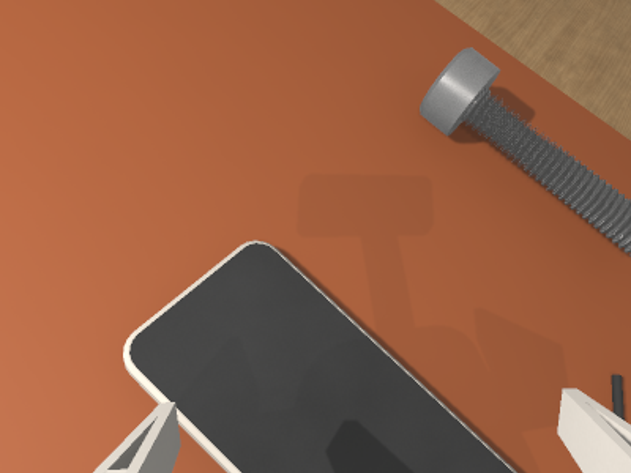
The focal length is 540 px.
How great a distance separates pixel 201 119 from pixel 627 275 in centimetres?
21.7

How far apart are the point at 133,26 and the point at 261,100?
0.07 metres

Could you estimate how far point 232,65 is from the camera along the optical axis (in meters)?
0.27

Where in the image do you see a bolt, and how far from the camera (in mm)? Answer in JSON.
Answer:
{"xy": [548, 163], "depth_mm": 256}

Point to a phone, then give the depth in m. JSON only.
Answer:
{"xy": [339, 446], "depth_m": 0.179}

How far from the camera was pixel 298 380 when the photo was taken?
18.7 cm

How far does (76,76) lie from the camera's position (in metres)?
0.24

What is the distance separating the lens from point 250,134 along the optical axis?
24.7cm

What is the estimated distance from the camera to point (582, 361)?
233mm

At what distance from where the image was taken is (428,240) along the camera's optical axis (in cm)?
24.4

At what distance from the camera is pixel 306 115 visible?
0.26 m

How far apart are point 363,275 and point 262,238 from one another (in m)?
0.04

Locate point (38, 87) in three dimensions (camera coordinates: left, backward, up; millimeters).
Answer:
(114, -230, 61)

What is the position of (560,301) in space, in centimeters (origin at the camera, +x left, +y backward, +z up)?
(-11.2, -24.6, -3.0)

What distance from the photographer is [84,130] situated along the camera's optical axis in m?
0.23
